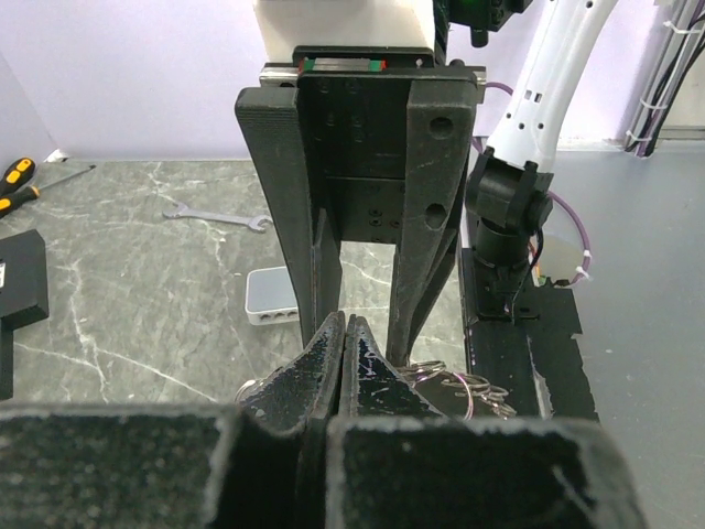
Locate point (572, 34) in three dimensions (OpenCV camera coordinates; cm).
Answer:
(20.1, -21.0, 42.5)

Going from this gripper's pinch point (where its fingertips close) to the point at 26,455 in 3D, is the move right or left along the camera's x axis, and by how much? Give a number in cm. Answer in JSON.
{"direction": "left", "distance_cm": 2.2}

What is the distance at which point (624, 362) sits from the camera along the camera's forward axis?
0.479m

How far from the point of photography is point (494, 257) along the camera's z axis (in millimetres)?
547

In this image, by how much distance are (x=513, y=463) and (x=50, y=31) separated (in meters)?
0.926

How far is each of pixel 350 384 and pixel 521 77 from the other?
17.99 inches

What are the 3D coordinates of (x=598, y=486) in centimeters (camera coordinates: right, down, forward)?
(1.6, 1.5, 3.0)

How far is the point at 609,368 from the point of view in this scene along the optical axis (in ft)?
1.558

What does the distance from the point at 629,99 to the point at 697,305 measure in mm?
364

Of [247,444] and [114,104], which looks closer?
[247,444]

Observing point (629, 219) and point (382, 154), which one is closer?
point (382, 154)

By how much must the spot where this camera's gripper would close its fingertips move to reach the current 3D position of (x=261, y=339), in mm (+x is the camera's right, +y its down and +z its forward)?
(-101, 66, 388)

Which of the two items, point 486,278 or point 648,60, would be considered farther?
point 648,60

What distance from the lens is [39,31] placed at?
73.9 centimetres

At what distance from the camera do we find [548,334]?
0.509m

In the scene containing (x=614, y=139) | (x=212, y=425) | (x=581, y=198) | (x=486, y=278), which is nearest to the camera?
(x=212, y=425)

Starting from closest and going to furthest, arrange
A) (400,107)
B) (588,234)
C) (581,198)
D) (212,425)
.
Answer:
1. (212,425)
2. (400,107)
3. (588,234)
4. (581,198)

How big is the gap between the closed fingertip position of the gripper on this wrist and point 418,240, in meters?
0.045

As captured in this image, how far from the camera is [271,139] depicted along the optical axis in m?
0.163

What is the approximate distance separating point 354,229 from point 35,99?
847 mm

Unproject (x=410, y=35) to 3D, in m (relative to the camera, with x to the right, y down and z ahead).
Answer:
(0.019, -0.074, 0.154)

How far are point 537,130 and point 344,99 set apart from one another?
354 millimetres

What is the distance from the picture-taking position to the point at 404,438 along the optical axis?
0.108ft

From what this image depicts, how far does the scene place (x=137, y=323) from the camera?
1.857 ft

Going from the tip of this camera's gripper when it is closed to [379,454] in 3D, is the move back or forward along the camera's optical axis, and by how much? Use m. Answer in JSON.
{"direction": "back", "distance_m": 0.117}

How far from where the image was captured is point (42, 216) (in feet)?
2.389
